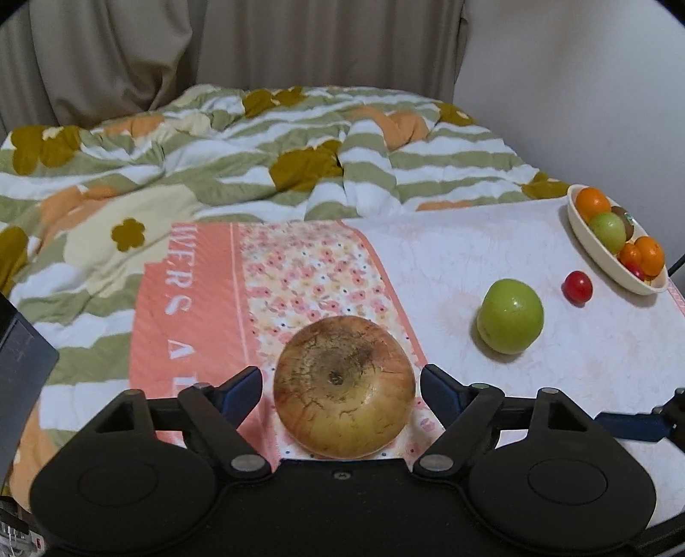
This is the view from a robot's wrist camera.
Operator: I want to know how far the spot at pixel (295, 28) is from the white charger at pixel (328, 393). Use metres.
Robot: I don't see a white charger.
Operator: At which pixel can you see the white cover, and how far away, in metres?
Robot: (450, 256), 0.275m
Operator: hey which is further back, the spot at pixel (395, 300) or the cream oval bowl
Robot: The cream oval bowl
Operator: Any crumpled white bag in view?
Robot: No
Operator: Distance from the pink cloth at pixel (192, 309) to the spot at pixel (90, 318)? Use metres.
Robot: 0.366m
